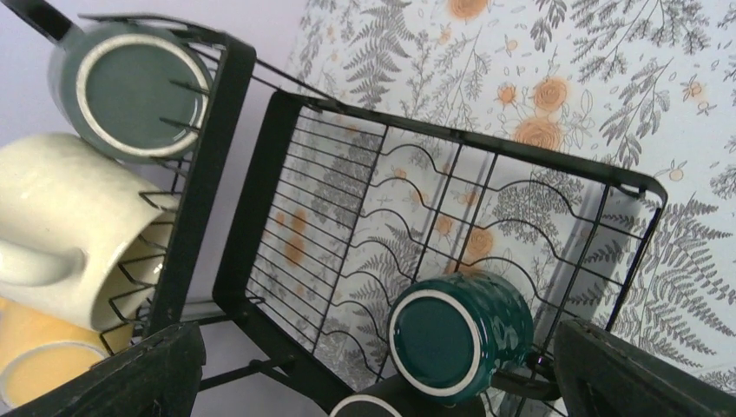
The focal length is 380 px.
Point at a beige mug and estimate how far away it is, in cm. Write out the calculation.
Location: (82, 228)
Edges: (51, 315), (96, 152)
Span in pixels = sqrt((96 - 51)**2 + (315 - 152)**2) = 169 px
Physical span ~ 9.3 cm
Distance from the camera = focal length * physical span / span in pixels = 380 * 9.3 / 169 = 20.9 cm
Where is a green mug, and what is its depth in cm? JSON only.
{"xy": [461, 326], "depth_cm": 24.2}
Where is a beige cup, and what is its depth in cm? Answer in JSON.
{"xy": [52, 349], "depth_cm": 22.3}
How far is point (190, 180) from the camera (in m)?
0.20
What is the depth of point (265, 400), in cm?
47.6
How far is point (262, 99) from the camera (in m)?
0.56
